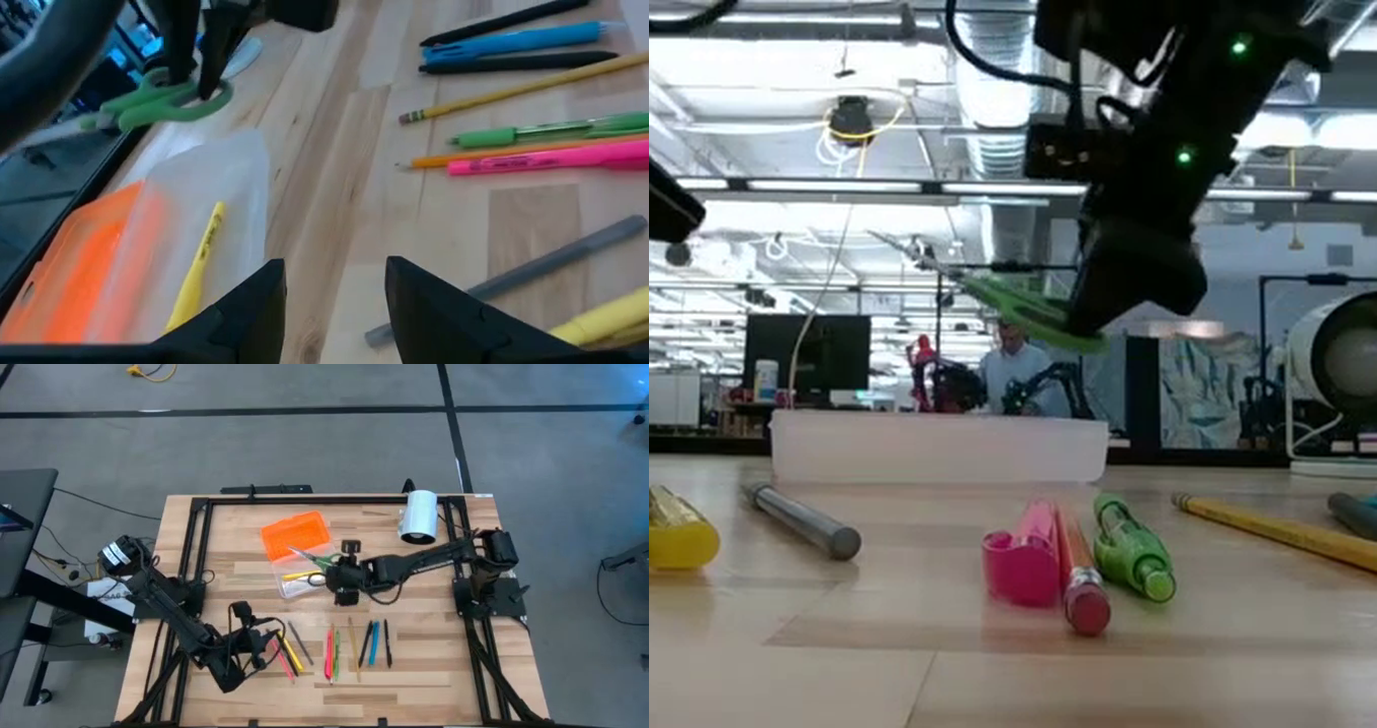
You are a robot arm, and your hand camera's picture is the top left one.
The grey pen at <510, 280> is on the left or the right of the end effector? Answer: right
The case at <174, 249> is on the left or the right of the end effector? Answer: left
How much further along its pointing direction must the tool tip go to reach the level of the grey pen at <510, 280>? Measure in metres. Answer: 0.07 metres
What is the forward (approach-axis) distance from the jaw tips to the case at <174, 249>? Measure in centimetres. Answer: 21 centimetres
